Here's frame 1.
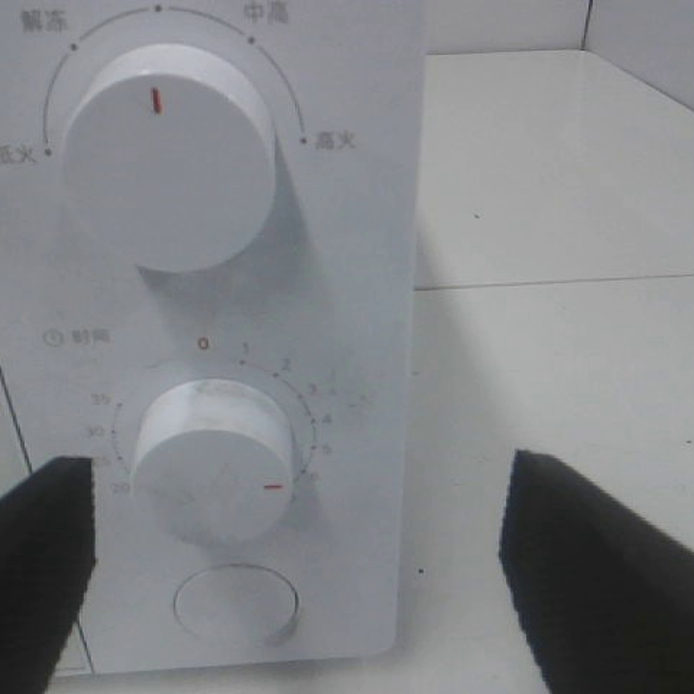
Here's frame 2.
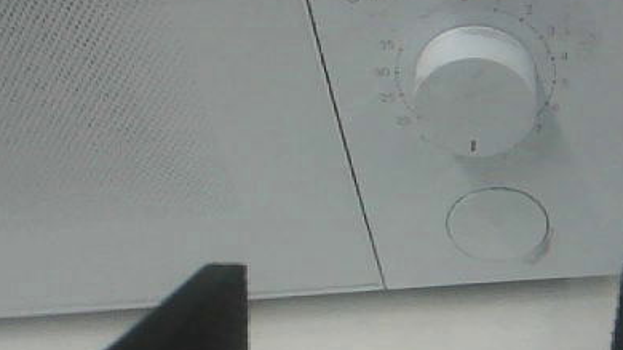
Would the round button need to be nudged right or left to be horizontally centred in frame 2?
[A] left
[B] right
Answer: A
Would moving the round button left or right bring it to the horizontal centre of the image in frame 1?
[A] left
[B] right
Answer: B
